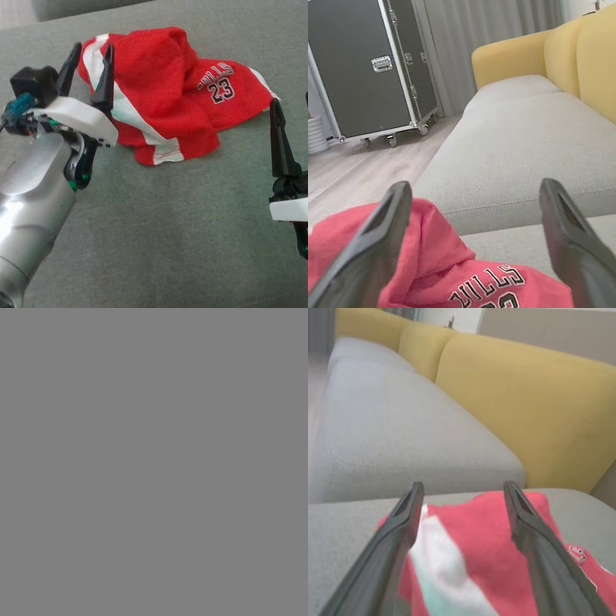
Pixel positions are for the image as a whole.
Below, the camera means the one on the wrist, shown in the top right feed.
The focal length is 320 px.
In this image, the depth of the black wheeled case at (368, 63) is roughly 2.56 m.
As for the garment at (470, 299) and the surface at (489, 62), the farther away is the surface at (489, 62).
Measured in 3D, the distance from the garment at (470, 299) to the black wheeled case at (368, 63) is 2.57 m.
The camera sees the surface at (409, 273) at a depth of 0.25 m.
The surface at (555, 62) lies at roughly 1.95 m from the camera.
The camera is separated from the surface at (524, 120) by 1.06 m.
